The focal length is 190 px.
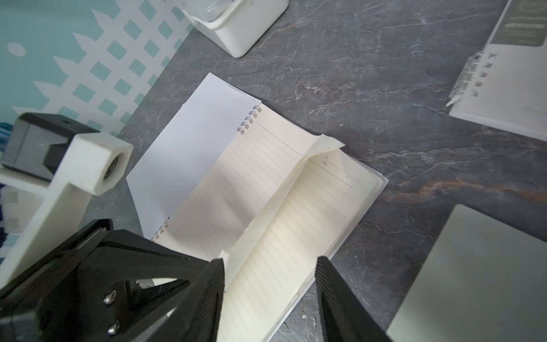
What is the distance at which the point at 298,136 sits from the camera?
216mm

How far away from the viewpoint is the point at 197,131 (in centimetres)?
29.0

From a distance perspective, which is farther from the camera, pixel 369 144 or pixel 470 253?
pixel 369 144

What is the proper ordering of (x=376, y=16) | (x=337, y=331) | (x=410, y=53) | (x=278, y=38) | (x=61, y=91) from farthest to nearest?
(x=61, y=91), (x=278, y=38), (x=376, y=16), (x=410, y=53), (x=337, y=331)

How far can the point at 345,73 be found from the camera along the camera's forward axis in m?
0.23

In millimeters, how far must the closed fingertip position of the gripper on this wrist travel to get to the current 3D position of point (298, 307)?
86

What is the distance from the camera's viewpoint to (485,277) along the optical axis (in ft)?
0.40

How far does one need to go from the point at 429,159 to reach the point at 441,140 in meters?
0.02

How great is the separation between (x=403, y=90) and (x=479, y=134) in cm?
6.9

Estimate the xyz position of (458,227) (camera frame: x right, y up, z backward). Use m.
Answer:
(0.136, -0.041, -0.137)

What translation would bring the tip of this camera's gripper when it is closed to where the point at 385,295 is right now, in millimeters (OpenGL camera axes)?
(83, -37, -43)

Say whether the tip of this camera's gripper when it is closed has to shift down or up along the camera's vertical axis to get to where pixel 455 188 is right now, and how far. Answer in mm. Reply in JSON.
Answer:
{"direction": "up", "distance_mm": 34}

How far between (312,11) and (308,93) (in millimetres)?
148

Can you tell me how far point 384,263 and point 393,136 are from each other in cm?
10.3

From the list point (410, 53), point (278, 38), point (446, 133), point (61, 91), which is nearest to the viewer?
point (446, 133)

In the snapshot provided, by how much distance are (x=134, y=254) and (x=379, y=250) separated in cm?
16.5

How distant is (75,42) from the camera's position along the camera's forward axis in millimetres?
380

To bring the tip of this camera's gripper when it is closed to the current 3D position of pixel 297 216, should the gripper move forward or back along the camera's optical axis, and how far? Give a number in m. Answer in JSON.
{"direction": "forward", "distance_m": 0.087}

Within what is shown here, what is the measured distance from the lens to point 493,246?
0.416 feet

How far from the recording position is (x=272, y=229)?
18.7cm

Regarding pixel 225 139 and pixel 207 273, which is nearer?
pixel 207 273

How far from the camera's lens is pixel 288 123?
0.23 m

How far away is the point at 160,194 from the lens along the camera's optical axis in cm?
26.9

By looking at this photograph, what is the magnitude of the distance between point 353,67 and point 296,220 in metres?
0.18

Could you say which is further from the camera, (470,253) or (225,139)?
(225,139)

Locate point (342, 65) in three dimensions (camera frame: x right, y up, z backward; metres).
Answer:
(0.090, 0.113, -0.232)

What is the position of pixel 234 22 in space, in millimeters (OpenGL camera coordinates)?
(-52, 201, -288)
